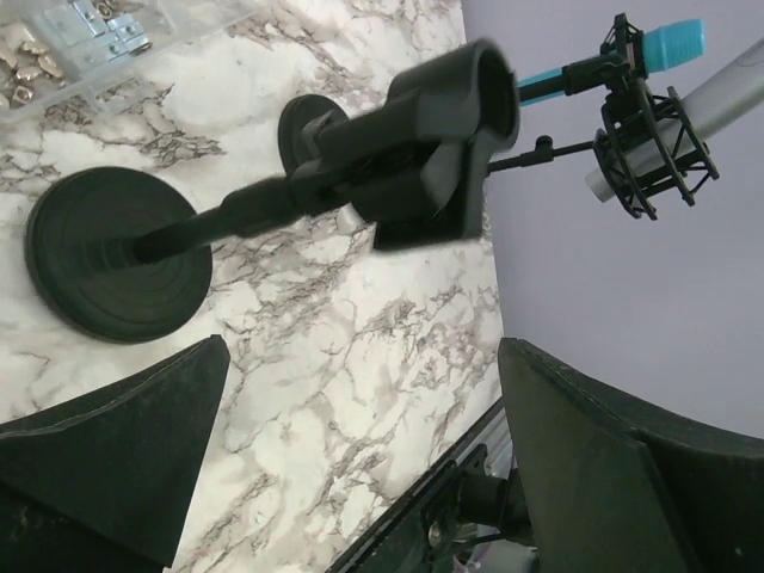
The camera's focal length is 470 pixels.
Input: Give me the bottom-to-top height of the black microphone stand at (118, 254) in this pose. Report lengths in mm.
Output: Its top is 241 millimeters up.
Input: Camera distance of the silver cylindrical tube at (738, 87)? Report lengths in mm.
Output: The camera is 290 millimeters from the silver cylindrical tube at (738, 87).
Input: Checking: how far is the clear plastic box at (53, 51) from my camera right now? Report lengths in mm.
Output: Approximately 263 millimeters.
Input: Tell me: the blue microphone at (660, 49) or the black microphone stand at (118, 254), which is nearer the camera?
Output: The black microphone stand is closer to the camera.
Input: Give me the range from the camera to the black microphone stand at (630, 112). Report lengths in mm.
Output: 301 millimeters or so.
